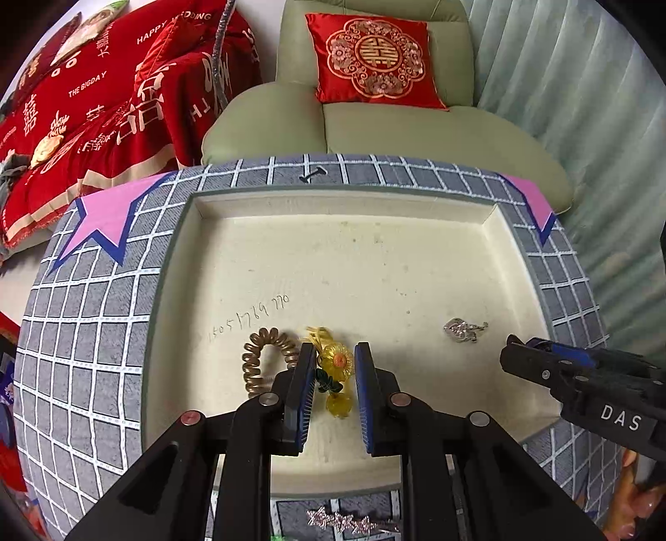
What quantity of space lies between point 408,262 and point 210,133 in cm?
44.8

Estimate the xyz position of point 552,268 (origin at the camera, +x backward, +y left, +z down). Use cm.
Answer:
(-22.6, -25.9, -1.9)

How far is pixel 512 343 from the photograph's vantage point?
0.14 metres

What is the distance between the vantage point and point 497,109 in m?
0.70

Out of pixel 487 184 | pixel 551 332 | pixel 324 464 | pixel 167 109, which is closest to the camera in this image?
pixel 324 464

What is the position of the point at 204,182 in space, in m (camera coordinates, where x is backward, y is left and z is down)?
(-0.235, 0.142, -0.110)

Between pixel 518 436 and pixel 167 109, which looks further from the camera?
pixel 167 109

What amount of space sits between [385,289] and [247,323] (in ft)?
0.33

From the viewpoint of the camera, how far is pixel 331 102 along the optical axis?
59.3cm

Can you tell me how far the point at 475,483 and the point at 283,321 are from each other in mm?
146

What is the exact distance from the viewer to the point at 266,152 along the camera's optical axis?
37.7 centimetres

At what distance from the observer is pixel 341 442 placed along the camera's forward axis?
0.14m

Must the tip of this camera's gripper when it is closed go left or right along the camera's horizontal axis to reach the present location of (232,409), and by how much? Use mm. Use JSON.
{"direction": "left", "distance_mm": 64}

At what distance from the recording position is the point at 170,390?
0.13 meters

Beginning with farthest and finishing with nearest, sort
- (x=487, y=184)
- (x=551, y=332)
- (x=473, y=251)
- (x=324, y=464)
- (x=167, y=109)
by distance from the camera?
(x=167, y=109) > (x=487, y=184) > (x=473, y=251) > (x=551, y=332) > (x=324, y=464)

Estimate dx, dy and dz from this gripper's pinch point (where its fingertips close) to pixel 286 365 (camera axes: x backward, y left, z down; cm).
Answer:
(-2.2, 3.1, 1.5)

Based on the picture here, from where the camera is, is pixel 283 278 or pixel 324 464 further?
pixel 283 278

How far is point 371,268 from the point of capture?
195mm

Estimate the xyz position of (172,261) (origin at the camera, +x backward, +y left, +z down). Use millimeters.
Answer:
(-155, 116, -16)

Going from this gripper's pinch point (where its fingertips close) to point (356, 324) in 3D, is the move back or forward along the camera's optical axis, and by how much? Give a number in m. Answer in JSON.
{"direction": "forward", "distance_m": 0.041}

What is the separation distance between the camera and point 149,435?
9.9cm

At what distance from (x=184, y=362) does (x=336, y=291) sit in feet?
0.39

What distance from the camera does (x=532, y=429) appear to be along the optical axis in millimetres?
130

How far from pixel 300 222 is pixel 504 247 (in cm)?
19.1

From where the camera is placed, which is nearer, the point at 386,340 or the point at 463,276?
the point at 386,340

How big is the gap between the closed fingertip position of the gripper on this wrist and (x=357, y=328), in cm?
4.3

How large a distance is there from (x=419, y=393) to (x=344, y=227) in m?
0.14
